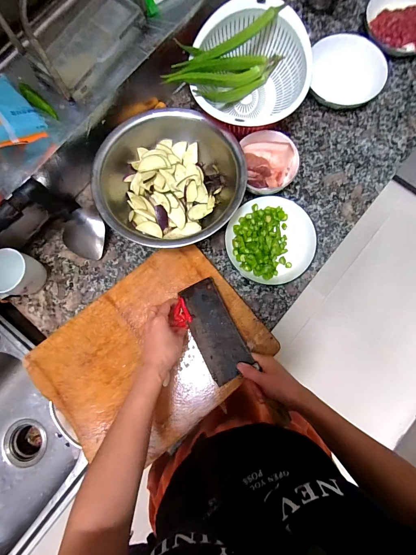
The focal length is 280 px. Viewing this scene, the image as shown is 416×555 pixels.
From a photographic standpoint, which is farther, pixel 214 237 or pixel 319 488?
pixel 214 237

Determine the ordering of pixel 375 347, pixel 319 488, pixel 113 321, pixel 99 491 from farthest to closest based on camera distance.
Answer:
pixel 375 347
pixel 113 321
pixel 99 491
pixel 319 488

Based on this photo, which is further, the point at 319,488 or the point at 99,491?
the point at 99,491

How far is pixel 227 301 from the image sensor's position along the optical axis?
53.5 centimetres

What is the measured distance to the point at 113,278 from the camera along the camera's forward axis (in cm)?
57.3

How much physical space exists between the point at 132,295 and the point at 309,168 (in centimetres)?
44.9

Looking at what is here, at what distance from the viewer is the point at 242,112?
1.990 ft

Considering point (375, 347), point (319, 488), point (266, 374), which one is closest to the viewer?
point (319, 488)

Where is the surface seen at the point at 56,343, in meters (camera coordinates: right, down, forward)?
(-0.284, 0.124, 0.532)

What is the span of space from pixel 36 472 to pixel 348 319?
128.6cm

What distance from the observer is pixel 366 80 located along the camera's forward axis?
59.3cm

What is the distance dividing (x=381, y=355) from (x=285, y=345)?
41.0cm

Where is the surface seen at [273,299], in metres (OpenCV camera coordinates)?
(0.127, 0.042, 0.555)

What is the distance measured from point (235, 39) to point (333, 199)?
364 millimetres

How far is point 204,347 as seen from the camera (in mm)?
515

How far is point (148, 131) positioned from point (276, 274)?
44.8 cm

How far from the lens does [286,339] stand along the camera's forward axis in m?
1.412

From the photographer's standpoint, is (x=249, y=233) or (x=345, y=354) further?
(x=345, y=354)

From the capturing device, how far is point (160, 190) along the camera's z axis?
21.09 inches

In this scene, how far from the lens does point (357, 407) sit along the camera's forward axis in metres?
1.227

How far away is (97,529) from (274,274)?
1.445ft

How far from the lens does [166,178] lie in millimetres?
550

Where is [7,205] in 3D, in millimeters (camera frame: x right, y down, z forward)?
(-329, -118, 466)
